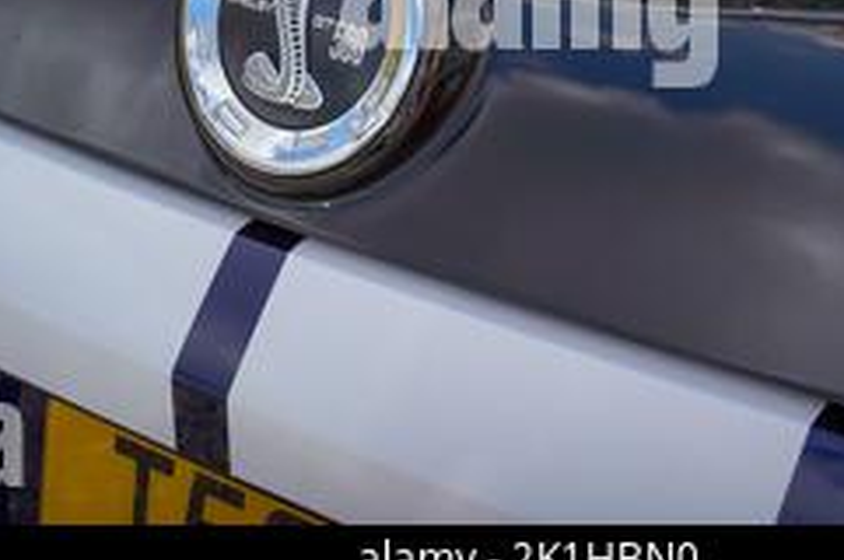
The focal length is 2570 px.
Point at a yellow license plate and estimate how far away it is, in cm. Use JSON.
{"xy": [141, 481], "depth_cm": 128.2}
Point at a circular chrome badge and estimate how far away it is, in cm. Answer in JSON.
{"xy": [302, 19], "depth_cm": 127.1}
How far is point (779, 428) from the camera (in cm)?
115.7
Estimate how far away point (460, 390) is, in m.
1.198
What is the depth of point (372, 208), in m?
1.259
